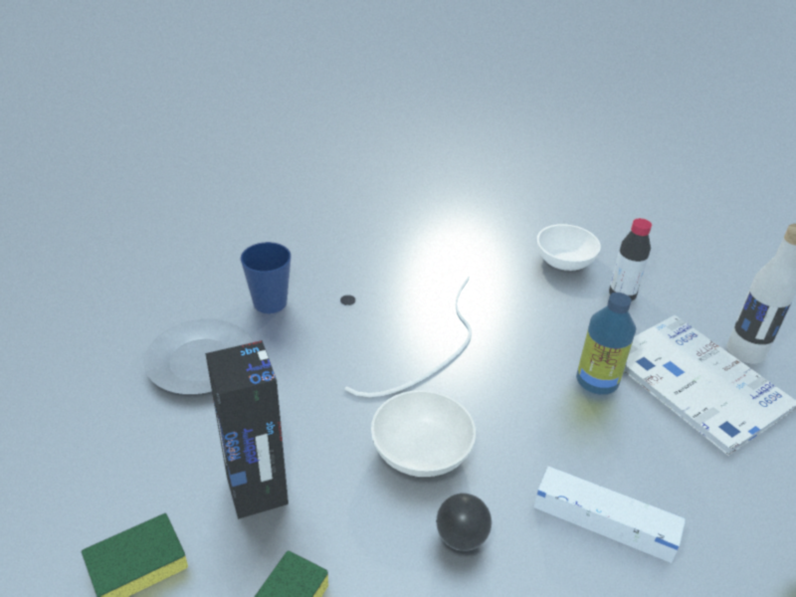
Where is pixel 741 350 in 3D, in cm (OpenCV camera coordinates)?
(52.9, 8.0, 120.9)

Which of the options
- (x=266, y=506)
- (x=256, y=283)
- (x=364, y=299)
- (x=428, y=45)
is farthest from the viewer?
(x=428, y=45)

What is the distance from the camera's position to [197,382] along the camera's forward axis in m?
1.137

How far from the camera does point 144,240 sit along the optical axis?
140.8 cm

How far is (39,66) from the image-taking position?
1946 millimetres

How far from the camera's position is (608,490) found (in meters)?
0.978

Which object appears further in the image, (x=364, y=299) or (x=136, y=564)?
(x=364, y=299)

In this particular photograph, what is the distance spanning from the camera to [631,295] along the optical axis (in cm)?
131.1

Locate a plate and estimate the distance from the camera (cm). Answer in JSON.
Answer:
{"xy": [186, 351], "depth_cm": 118.8}

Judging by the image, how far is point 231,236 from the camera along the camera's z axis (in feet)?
4.678

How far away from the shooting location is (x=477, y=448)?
1070mm

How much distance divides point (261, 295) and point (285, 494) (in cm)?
36.8

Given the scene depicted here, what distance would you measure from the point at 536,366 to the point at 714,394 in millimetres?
258

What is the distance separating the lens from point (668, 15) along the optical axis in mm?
2361

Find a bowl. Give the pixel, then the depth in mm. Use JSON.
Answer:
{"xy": [423, 433], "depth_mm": 1082}

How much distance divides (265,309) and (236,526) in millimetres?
396

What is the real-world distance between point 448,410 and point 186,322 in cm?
43.7

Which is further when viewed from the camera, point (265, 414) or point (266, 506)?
point (266, 506)

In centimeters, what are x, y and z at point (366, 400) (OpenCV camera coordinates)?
(-4.5, 14.7, 113.0)
